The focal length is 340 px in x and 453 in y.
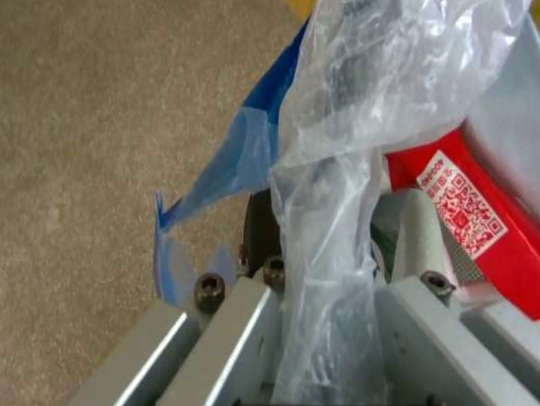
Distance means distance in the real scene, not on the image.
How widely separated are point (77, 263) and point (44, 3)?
0.999 ft

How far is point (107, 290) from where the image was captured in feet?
1.282

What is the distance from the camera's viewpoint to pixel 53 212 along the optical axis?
404mm

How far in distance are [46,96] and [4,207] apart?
0.395 ft

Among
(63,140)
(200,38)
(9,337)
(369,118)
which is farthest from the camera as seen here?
(200,38)

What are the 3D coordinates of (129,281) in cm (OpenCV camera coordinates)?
(-16.6, 6.9, 39.8)

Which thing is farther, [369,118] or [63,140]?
[63,140]

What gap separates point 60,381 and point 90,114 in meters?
0.247

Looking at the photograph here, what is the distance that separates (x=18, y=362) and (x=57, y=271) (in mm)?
78

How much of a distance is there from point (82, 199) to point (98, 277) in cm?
7.9

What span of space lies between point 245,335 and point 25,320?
400 mm

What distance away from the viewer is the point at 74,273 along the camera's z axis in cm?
38.9

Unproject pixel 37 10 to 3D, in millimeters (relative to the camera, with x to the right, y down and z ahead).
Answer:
(-337, -210, 474)

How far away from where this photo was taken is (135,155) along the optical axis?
1.444 ft

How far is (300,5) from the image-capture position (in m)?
0.529

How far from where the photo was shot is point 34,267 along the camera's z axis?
0.384 metres

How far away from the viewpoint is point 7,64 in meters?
0.444

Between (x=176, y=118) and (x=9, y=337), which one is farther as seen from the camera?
(x=176, y=118)

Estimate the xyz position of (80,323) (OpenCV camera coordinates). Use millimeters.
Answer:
(-212, 101, 377)

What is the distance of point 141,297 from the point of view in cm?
39.4

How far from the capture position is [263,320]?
87 millimetres

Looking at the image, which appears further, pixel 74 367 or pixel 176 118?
pixel 176 118

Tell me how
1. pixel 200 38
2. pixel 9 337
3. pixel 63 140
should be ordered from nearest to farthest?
1. pixel 9 337
2. pixel 63 140
3. pixel 200 38
